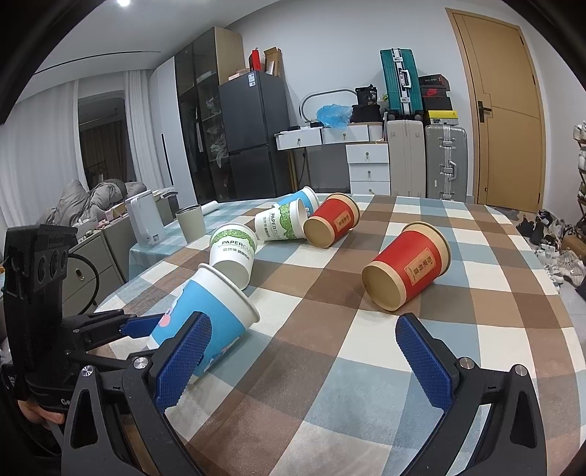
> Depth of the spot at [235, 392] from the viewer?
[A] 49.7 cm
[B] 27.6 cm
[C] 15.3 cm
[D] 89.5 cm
[C] 15.3 cm
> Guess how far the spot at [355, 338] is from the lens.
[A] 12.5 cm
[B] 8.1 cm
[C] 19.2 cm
[C] 19.2 cm
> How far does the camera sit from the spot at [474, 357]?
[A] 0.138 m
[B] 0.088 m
[A] 0.138 m
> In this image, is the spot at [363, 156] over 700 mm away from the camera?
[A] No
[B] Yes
[B] Yes
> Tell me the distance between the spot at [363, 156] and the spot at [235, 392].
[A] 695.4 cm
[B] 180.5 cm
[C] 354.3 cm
[B] 180.5 cm
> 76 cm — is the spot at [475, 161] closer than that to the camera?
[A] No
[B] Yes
[A] No
